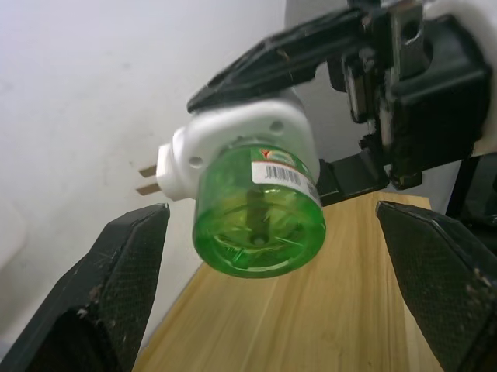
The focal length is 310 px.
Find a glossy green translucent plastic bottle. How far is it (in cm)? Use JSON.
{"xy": [259, 228], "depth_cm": 9.9}
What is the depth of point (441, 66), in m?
0.10
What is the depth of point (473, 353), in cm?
6.3
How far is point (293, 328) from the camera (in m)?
0.31
